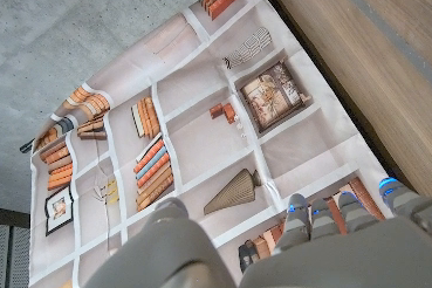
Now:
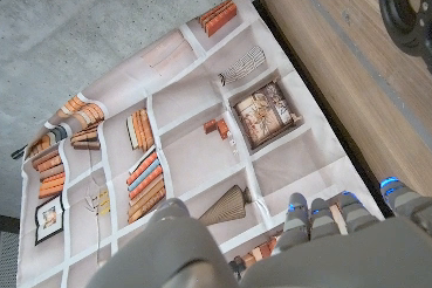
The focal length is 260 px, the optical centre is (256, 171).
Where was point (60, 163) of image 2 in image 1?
[67, 154]
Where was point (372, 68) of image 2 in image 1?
[389, 28]
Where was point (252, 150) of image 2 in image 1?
[260, 133]
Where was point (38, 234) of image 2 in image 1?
[48, 225]
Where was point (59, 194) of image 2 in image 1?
[67, 185]
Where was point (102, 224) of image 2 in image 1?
[111, 212]
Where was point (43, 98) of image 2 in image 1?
[49, 92]
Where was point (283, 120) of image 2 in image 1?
[292, 100]
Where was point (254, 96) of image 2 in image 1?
[261, 78]
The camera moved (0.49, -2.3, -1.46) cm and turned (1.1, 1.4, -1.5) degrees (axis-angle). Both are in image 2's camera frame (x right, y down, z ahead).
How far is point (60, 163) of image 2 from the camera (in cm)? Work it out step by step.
Same point in image 1: (67, 154)
Lens distortion: small
Without the rotation = (67, 154) rotated by (-1.1, -1.4, 1.5) degrees = (58, 154)
Disparity in y = 154 - 163 = -9 px, too small to triangulate
Estimated depth ≈ 76.2 cm
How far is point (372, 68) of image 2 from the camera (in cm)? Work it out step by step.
Same point in image 1: (389, 28)
Lens distortion: small, but non-square pixels can throw off triangulation
Estimated depth ≈ 30.4 cm
